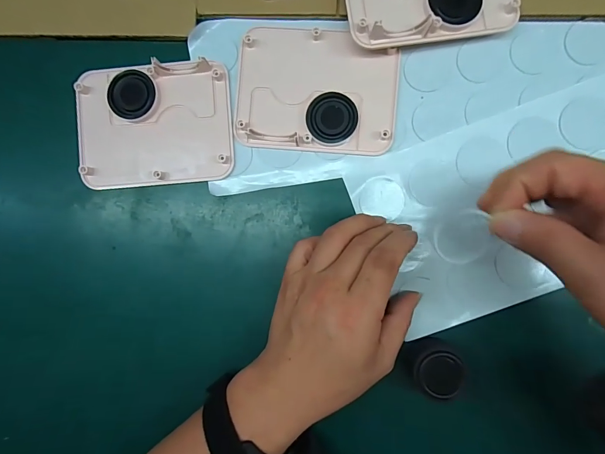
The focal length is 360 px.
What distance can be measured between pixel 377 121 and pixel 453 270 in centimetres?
13.1

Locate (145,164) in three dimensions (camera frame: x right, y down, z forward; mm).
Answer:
(-127, -51, 294)

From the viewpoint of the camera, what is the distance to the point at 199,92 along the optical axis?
0.290 meters

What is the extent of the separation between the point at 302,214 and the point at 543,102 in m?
0.206

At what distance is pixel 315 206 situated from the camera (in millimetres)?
289

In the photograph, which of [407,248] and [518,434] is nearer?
[407,248]

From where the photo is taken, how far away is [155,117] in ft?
0.955

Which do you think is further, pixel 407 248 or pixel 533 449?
pixel 533 449

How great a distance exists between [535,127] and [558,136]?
18 millimetres

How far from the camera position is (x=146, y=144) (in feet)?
0.964

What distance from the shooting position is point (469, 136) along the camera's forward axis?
0.924 feet

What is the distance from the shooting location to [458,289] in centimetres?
28.1

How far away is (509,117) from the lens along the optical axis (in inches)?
11.03

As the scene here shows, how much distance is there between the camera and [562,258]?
181 mm

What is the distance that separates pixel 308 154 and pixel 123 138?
0.152m

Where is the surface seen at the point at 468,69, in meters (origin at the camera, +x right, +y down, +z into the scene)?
(0.131, -0.124, 0.283)

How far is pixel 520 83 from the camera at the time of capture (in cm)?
28.0

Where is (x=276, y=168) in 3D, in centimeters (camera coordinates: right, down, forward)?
(-2.1, -4.7, 29.0)

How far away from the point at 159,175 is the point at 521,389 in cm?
34.1

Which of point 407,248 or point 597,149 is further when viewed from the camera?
point 597,149

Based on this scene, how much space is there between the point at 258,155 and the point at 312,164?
1.73 inches

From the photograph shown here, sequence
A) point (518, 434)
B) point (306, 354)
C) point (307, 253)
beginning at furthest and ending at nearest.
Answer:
point (518, 434)
point (307, 253)
point (306, 354)

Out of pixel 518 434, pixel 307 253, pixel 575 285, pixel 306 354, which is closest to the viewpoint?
pixel 575 285
